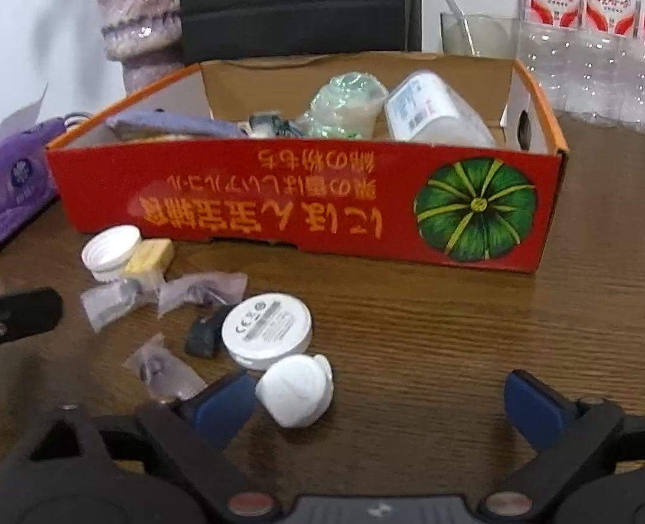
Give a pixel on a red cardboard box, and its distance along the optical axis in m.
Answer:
(309, 211), 0.228 m

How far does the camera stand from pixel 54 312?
16.0cm

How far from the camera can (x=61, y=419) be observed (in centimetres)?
7.6

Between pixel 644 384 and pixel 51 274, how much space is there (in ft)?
1.160

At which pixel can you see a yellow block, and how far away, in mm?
[148,256], 244 mm

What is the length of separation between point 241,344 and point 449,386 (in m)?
0.090

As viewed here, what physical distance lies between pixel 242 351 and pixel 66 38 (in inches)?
29.70

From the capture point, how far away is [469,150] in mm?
181

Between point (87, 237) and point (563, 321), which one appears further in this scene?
point (87, 237)

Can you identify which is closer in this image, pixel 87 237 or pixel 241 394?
pixel 241 394

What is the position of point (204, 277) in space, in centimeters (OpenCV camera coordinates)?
(-6.2, 0.8, 22.6)

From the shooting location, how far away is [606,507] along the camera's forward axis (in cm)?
4.5

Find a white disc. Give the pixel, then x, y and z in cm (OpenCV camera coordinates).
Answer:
[268,327], at (-2.4, 2.9, 19.2)

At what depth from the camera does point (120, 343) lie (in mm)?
206

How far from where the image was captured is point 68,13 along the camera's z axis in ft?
1.919

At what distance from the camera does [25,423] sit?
6.56 inches

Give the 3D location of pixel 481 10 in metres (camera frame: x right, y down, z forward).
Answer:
(0.173, -0.292, 0.422)

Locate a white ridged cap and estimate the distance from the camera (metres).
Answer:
[111, 247], 0.251 metres

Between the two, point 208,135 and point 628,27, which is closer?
point 208,135

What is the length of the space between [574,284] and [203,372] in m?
0.190

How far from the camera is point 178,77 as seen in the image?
15.75 inches
